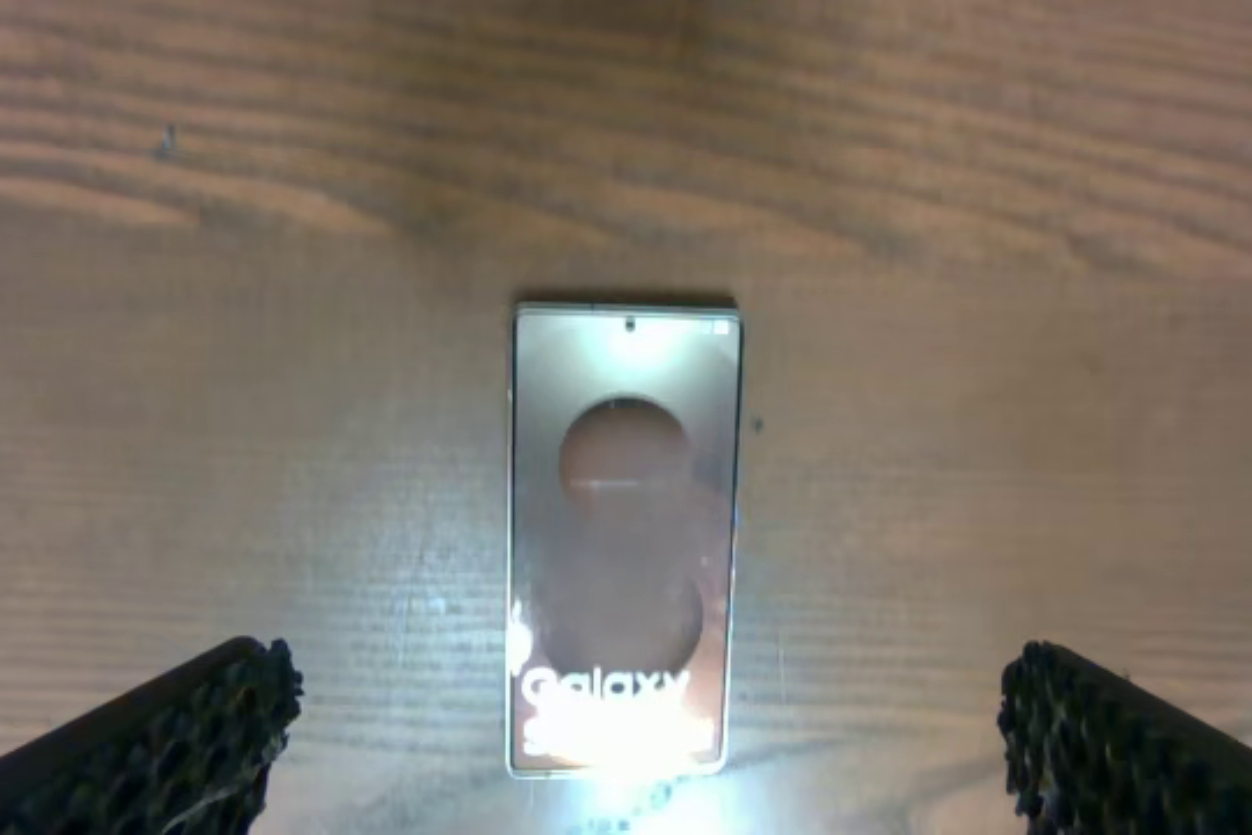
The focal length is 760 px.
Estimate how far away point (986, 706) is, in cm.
29.3
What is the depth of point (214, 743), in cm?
8.3
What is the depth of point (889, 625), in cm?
28.3
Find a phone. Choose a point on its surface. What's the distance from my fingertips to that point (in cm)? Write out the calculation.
Where the fingertips would meet: pixel (643, 685), depth: about 9.5 cm
Phone: pixel (627, 372), depth: about 24.6 cm
Forward = object depth - fingertip depth = 24.6 - 9.5 = 15.1 cm
Right of the fingertips: about -0.7 cm
Down from the fingertips: about -4.9 cm
Straight-line distance = sqrt(forward^2 + right^2 + down^2) = sqrt(15.1^2 + (-0.7)^2 + (-4.9)^2) = 15.9 cm
